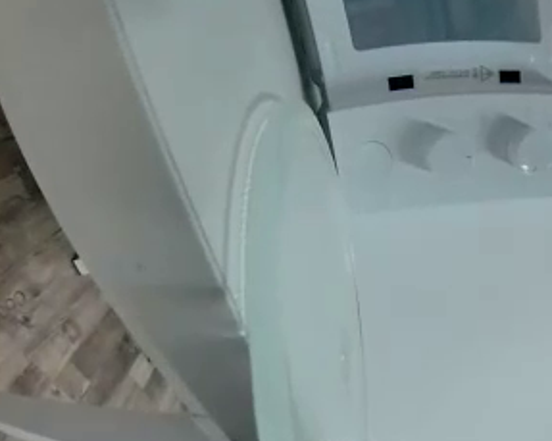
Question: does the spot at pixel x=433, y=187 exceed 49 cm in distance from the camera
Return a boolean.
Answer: false

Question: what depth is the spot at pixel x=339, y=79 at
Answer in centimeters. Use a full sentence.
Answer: The estimated depth of the spot at pixel x=339, y=79 from the camera is 25.9 cm.

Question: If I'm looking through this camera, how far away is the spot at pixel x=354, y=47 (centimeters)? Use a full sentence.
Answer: The distance between the lens and the spot at pixel x=354, y=47 is 24.9 cm.

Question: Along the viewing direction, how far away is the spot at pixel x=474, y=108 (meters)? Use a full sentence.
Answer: From the lens, the spot at pixel x=474, y=108 is about 0.216 m away.

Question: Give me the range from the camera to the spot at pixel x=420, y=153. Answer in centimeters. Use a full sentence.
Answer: The range from the camera to the spot at pixel x=420, y=153 is 23.6 cm.

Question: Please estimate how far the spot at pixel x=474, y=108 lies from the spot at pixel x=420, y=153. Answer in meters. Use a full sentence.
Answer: The 3D distance between the spot at pixel x=474, y=108 and the spot at pixel x=420, y=153 comes to 0.059 m.

